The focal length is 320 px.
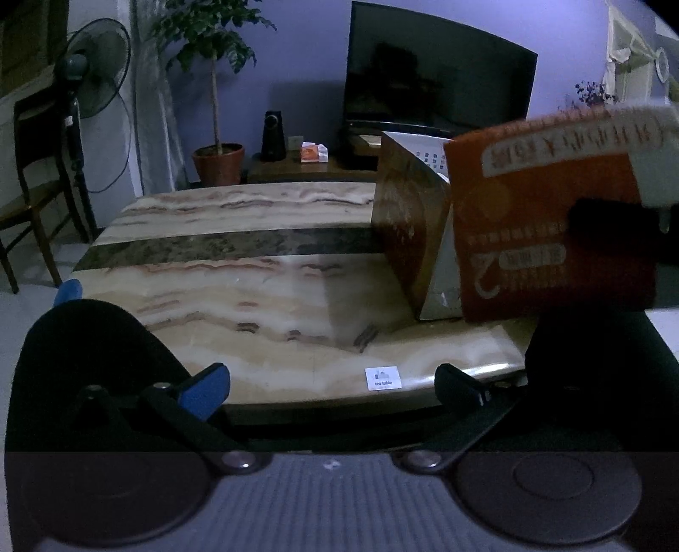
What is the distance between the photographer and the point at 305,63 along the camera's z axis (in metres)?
1.298

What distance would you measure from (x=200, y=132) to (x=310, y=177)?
2.328ft

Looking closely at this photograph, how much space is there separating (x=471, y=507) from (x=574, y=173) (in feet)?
0.392

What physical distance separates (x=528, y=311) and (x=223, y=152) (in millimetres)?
1523

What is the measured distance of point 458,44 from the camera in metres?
1.077

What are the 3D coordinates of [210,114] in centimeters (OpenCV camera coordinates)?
(-64.3, -94.5, 137.4)

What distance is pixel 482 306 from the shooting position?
12.3cm

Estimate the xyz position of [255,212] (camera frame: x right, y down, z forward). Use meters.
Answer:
(-0.181, -0.192, 0.710)

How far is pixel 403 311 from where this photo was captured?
472 mm

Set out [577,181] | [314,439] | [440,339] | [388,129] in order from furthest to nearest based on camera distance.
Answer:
[388,129] → [440,339] → [314,439] → [577,181]

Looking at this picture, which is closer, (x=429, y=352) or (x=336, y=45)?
(x=429, y=352)

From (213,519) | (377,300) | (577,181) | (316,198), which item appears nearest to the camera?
(213,519)

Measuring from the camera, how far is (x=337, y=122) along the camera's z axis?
1.531 m

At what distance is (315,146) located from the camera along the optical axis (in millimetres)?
1404

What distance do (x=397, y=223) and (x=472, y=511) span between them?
50.6 cm

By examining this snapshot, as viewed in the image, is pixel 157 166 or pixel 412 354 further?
pixel 157 166

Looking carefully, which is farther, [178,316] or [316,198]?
[316,198]

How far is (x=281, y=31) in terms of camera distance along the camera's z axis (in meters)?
1.162

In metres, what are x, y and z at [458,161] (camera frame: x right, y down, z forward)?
(0.058, -0.061, 0.127)

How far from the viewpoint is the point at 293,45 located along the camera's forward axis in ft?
4.020

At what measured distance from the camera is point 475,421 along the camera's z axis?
7.4 centimetres

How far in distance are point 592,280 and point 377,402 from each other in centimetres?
31.3

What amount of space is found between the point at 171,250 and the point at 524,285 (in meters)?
0.617
